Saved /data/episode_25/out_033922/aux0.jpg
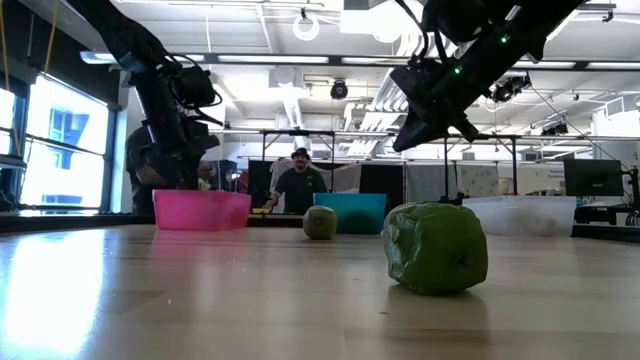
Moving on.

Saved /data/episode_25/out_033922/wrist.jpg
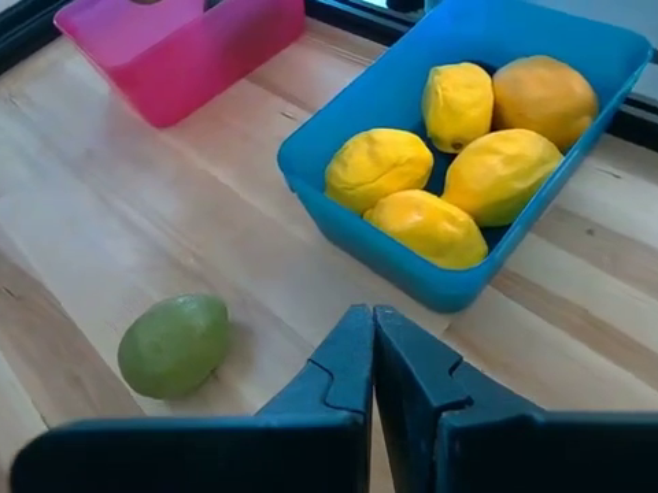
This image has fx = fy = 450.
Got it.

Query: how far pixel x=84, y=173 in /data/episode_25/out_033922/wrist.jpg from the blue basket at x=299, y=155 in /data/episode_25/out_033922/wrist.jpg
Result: Approx. 8.3 inches
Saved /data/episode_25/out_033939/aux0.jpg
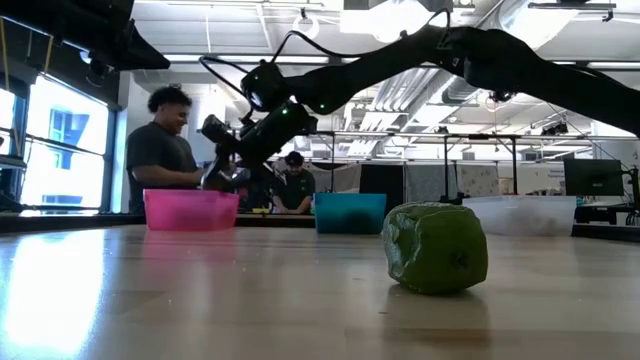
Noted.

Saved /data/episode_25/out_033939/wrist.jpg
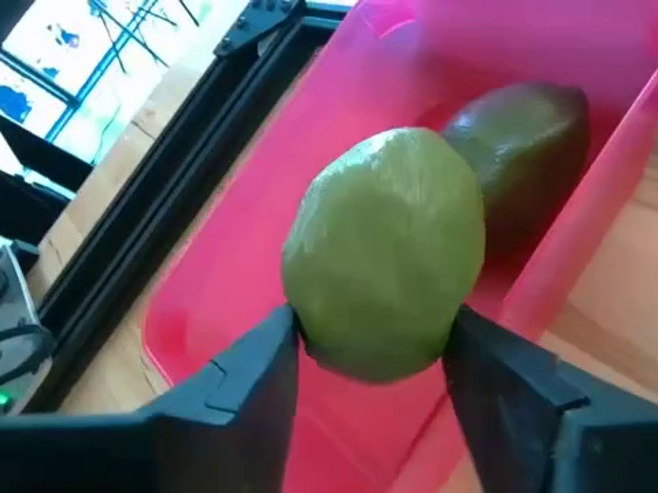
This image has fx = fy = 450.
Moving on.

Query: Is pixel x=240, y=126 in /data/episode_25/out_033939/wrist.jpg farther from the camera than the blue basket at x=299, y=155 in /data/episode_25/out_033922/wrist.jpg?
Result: Yep
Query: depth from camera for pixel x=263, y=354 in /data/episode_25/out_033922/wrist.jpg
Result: Approx. 9.9 inches
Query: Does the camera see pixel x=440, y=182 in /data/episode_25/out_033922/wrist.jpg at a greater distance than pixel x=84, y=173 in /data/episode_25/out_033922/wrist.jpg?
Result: Nope
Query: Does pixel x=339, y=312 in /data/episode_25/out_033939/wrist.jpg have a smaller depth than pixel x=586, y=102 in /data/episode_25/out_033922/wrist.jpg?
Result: Yep
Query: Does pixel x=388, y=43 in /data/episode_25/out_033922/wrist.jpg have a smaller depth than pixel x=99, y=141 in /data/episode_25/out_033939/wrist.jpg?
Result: Yep
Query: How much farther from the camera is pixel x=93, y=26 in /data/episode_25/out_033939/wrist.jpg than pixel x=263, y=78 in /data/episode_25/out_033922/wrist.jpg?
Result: 100.4 inches
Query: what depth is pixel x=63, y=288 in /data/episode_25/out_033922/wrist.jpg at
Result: Approx. 11.9 inches
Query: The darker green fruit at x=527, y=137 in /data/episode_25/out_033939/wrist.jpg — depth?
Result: Approx. 5.6 inches
